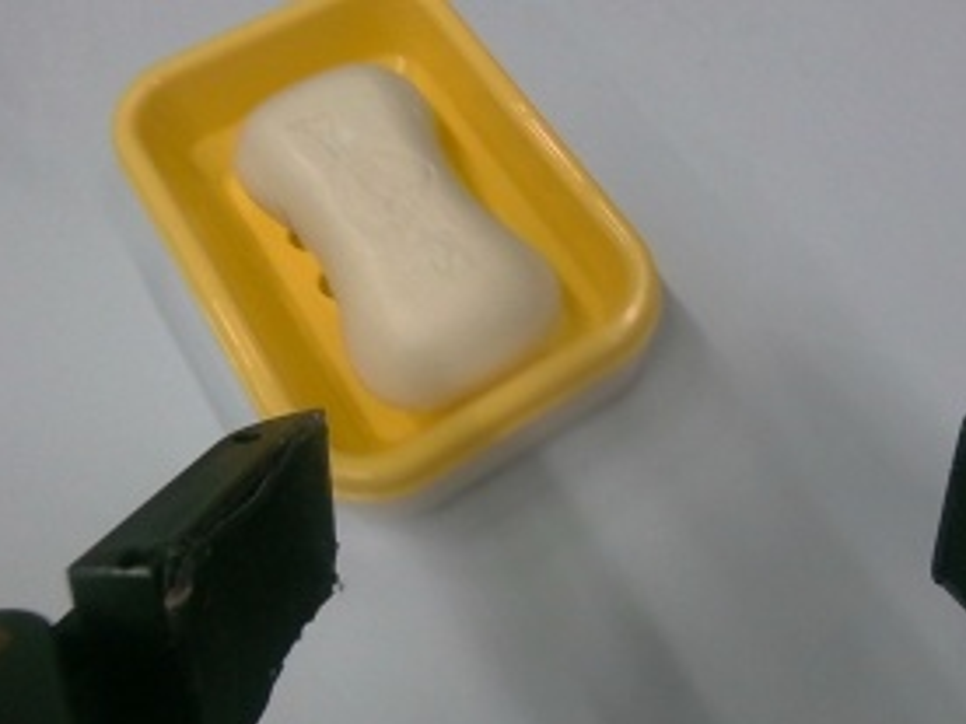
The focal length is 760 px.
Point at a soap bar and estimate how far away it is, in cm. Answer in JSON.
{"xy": [442, 288], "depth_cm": 16.4}
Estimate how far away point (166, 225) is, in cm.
17.7
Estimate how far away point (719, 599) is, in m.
0.185
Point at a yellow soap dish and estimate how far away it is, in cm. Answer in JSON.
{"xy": [407, 452], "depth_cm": 15.6}
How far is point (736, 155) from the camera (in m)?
0.229
